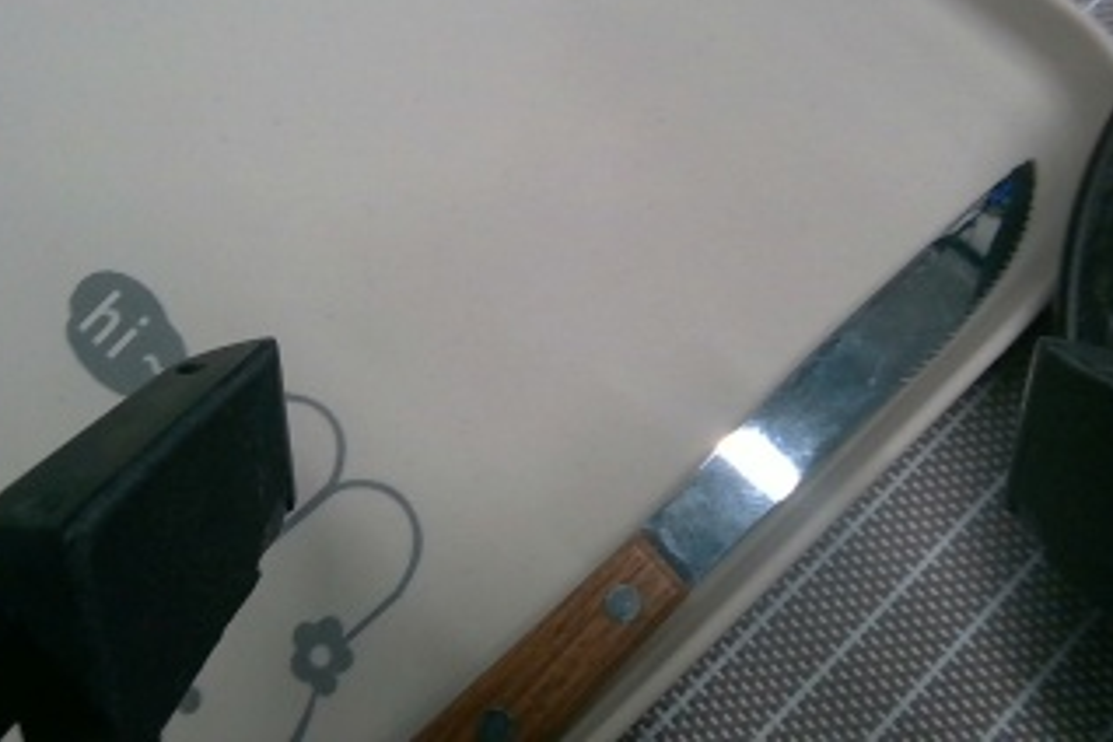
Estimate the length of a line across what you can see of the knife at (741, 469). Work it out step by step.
Physical size ≈ 1.5 cm
Edges: (717, 444), (776, 504)
Size in the image = √((776 - 717)² + (504 - 444)²) = 84 px
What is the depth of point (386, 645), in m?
0.13
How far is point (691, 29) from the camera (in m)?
0.16
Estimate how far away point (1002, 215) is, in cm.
14.8
